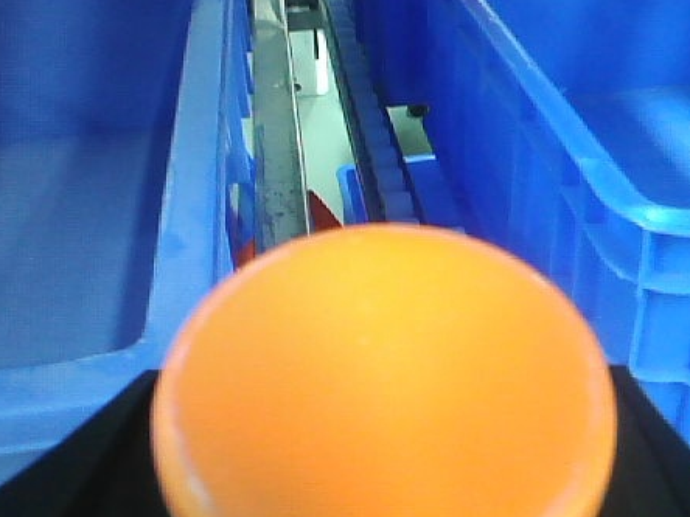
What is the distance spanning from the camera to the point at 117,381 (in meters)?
0.209

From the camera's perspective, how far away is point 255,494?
0.241ft

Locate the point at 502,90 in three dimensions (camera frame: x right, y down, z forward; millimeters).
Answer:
(85, -91, 409)

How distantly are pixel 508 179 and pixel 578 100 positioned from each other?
29.3cm

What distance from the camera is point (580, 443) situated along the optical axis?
0.075 metres

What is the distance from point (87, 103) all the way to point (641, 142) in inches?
18.07

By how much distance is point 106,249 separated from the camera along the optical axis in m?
0.539

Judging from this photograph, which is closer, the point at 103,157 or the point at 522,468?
the point at 522,468

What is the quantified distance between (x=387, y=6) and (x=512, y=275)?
593mm

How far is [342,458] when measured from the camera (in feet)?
0.245

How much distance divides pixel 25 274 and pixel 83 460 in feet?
1.550

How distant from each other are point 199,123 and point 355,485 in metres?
0.255

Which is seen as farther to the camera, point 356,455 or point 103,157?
point 103,157

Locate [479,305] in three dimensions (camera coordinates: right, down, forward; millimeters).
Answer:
(15, 5, 88)

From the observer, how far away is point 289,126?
0.655 metres

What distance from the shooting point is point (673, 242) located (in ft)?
0.873

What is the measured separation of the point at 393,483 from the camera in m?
0.072

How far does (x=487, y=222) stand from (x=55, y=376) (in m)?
0.333

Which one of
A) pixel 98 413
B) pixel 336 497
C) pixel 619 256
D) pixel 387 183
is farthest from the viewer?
pixel 387 183

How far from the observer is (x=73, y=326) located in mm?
484

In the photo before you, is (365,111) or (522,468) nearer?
(522,468)

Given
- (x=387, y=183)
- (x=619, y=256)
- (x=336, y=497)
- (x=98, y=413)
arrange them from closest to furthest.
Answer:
(x=336, y=497), (x=98, y=413), (x=619, y=256), (x=387, y=183)

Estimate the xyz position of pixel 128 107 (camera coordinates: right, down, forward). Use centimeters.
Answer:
(-18.2, -12.7, 64.4)
